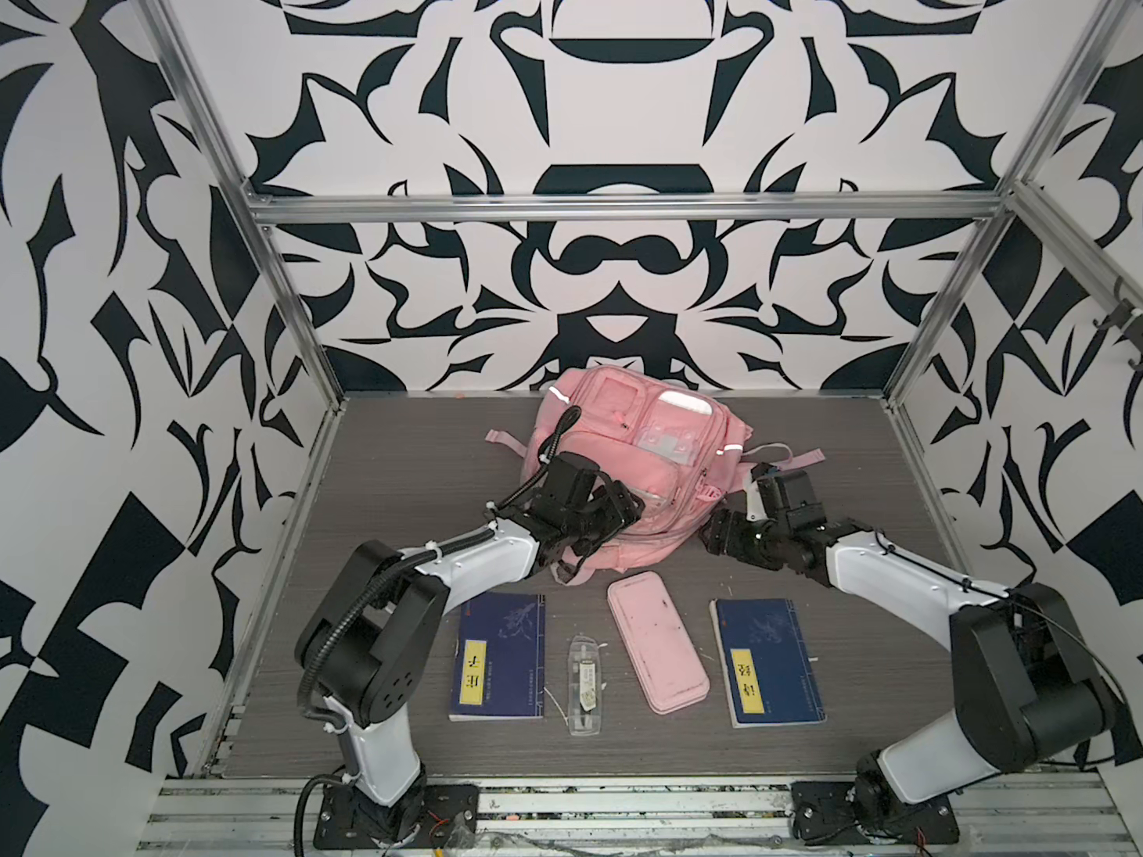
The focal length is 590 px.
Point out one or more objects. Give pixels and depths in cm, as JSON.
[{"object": "clear plastic packet", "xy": [584, 654], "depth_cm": 88.5}, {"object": "pink pencil case", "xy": [670, 669], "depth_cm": 85.6}]
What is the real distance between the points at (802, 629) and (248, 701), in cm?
83.0
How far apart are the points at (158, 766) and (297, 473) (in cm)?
55.1
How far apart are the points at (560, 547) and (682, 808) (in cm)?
37.9
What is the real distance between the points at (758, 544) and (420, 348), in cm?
76.9
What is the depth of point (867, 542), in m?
0.64
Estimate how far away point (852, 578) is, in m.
0.63
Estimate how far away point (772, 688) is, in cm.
85.4
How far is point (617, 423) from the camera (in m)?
1.14
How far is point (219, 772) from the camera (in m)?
0.80
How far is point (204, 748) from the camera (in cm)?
85.1
